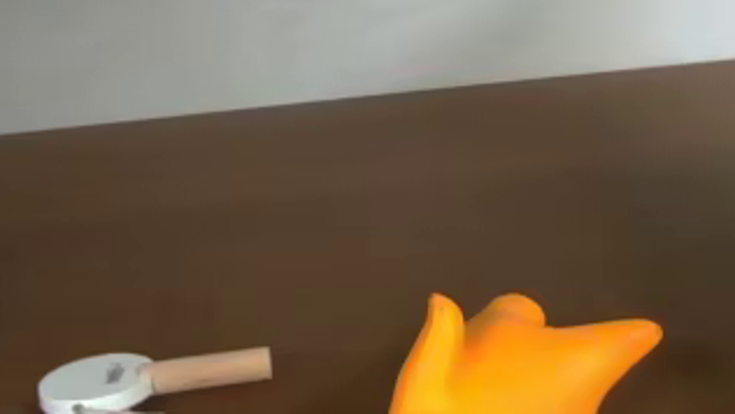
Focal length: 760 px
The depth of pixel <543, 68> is 61 centimetres.
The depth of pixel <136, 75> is 61 centimetres.
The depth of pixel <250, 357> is 35 centimetres.
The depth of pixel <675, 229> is 41 centimetres.
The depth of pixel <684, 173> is 46 centimetres.
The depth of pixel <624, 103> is 55 centimetres.
